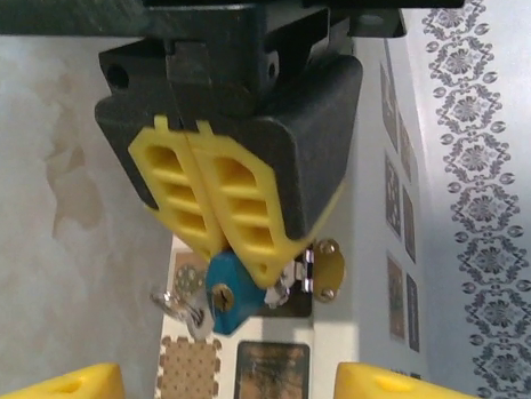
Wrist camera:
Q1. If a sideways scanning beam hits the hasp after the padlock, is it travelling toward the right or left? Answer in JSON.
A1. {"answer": "right"}

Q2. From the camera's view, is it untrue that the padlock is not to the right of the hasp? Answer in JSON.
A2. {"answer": "no"}

